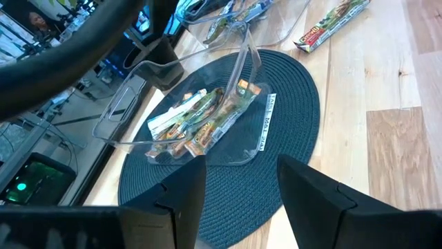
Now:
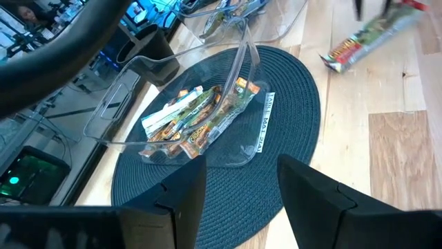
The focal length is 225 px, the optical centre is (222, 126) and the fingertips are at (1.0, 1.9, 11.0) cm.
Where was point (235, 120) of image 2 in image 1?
[238, 120]
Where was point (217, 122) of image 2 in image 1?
[220, 122]
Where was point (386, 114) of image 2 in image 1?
[383, 112]
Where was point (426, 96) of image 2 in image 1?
[421, 93]
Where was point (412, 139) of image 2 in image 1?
[408, 134]
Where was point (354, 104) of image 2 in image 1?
[352, 102]
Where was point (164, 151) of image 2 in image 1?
[170, 151]
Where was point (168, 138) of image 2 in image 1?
[173, 139]
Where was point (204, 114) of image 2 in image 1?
[207, 115]
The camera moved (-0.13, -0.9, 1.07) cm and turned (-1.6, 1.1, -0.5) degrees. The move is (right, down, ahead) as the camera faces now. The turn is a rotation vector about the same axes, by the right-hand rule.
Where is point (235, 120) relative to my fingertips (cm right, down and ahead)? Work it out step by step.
In image 1: (238, 120)
Lens distortion: small
Corrected for the turn = (238, 120) rotated by (1.6, -1.1, 0.5) degrees = (234, 114)
Parallax in y = 114 - 120 = -6 px, too small to triangulate
Depth by eye ≈ 33.0 cm
Right of the camera = (x - centre x) * depth / focal length = (235 - 222) * 33.0 / 225 = 1.9 cm
Down from the camera = (y - centre y) * depth / focal length = (120 - 126) * 33.0 / 225 = -0.9 cm
From the fingertips = (right, down, depth) - fingertips = (1.9, -0.9, 33.0) - (1.0, 1.9, 11.0) = (0.9, -2.8, 22.0) cm
Between the fingers? no
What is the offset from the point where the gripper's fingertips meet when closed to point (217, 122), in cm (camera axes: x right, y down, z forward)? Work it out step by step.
In image 1: (220, 122)
Lens distortion: small
Corrected for the turn = (220, 122) rotated by (1.6, -1.1, 0.5) degrees = (216, 116)
Parallax in y = 116 - 122 = -6 px, too small to triangulate
Depth by eye ≈ 31.4 cm
Right of the camera ≈ -0.8 cm
Down from the camera ≈ -0.7 cm
From the fingertips = (right, down, depth) - fingertips = (-0.8, -0.7, 31.4) - (1.0, 1.9, 11.0) = (-1.8, -2.6, 20.4) cm
Between the fingers? no
